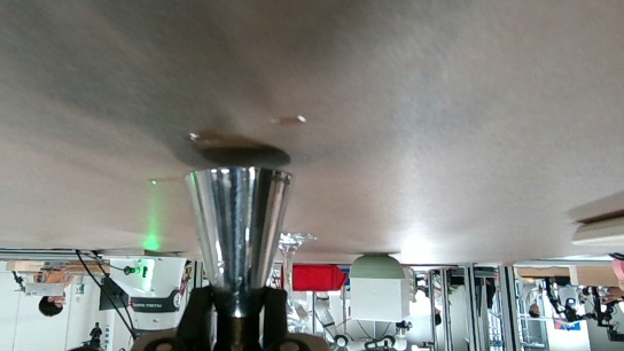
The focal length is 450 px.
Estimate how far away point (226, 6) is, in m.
0.072
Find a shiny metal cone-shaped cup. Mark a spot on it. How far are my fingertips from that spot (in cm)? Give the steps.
Where the fingertips would meet: at (237, 331), depth ≈ 16.4 cm
Shiny metal cone-shaped cup: at (240, 203), depth ≈ 14.9 cm
Ahead = object depth - fingertip depth = 14.9 - 16.4 = -1.5 cm
Right of the fingertips ≈ 0.2 cm
Down from the fingertips ≈ -4.9 cm
Total distance = √(ahead² + right² + down²) = √((-1.5)² + 0.2² + (-4.9)²) = 5.1 cm
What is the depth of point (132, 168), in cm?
18.2
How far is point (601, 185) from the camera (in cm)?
20.4
